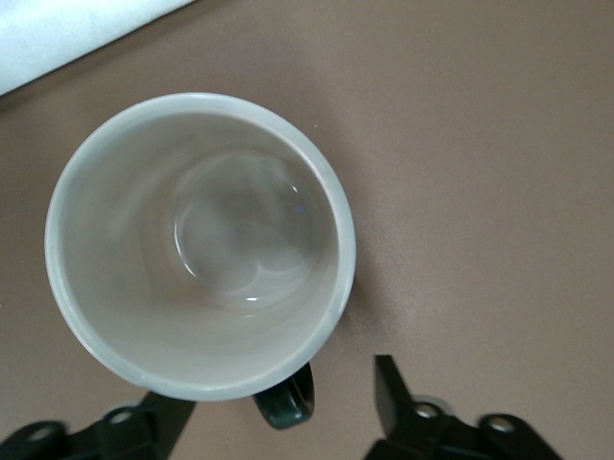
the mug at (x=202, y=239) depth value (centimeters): 20
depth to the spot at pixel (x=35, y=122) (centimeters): 19
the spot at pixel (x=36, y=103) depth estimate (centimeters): 19
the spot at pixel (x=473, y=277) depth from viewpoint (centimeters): 20
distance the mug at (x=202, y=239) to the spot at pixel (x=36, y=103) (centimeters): 11
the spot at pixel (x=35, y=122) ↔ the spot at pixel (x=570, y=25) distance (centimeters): 28
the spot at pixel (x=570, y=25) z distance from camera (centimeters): 19
